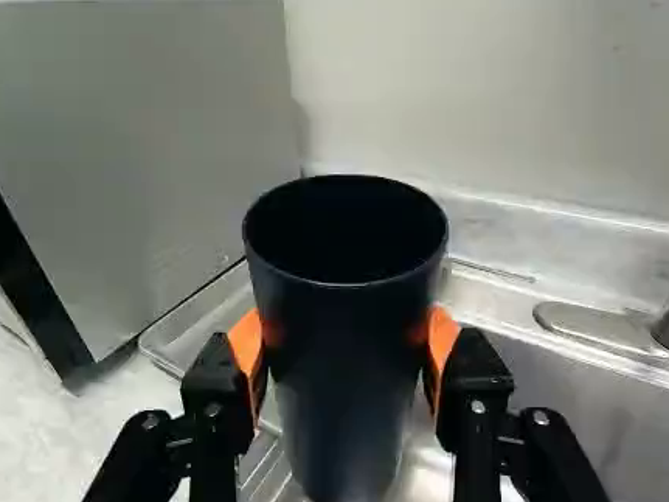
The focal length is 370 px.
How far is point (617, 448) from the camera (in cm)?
38.4
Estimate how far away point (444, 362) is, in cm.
13.5
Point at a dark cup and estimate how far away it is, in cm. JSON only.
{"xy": [343, 249], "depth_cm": 16.8}
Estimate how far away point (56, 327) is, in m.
0.309
